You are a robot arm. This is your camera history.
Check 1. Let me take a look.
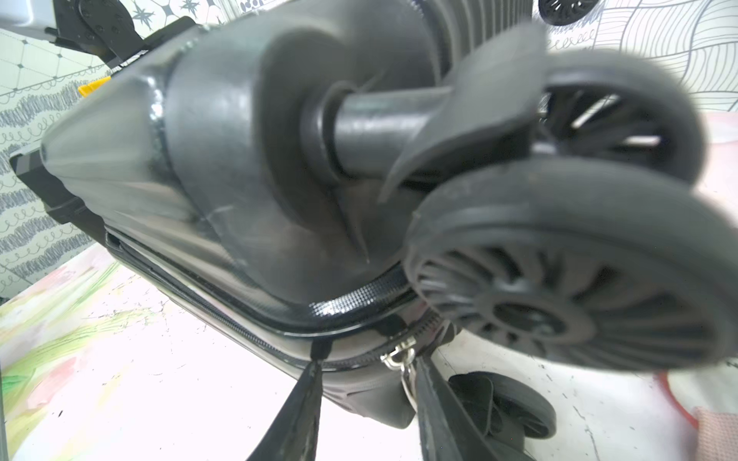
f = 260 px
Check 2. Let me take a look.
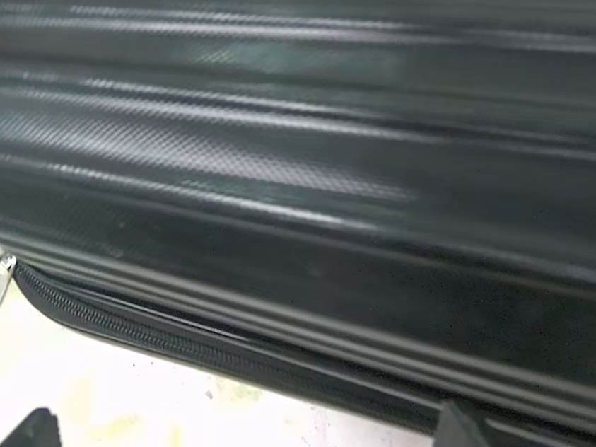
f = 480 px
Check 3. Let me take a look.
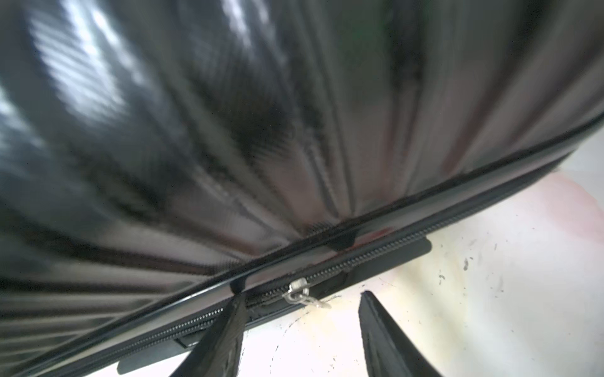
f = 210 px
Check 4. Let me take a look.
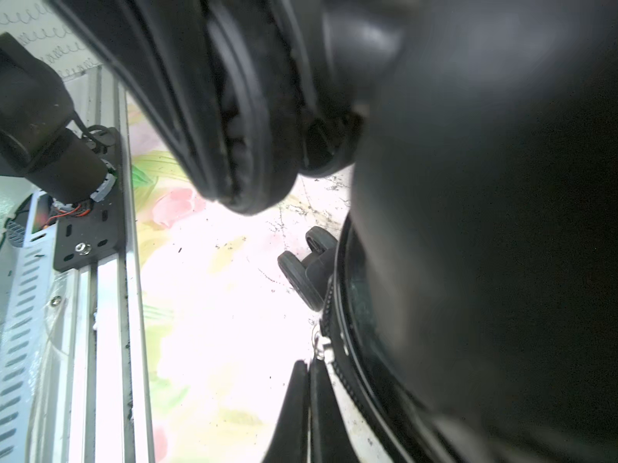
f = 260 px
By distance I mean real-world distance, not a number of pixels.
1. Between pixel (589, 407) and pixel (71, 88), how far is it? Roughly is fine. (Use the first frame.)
91 cm
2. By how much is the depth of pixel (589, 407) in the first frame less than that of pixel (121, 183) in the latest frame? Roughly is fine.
15 cm
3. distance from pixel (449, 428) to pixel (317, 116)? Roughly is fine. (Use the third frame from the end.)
6 cm
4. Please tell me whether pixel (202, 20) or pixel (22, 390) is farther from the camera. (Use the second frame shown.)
Pixel (22, 390)
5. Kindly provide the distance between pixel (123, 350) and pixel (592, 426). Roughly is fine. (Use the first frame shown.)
45 cm
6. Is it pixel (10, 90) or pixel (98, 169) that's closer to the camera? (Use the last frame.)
Pixel (10, 90)
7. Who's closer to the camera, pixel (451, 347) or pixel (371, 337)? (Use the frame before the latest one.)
Pixel (371, 337)
